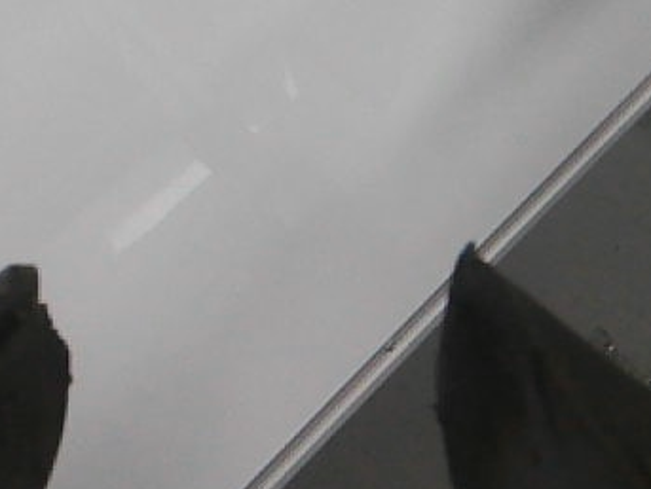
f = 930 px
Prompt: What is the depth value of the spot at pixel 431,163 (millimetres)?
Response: roughly 435 mm

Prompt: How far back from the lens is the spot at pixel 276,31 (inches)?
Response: roughly 14.0 in

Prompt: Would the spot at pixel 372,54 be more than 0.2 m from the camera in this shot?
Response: yes

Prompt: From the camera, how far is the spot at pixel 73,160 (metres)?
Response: roughly 0.325 m

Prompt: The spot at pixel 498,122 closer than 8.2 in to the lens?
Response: no

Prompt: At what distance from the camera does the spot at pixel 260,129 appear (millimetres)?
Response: roughly 370 mm

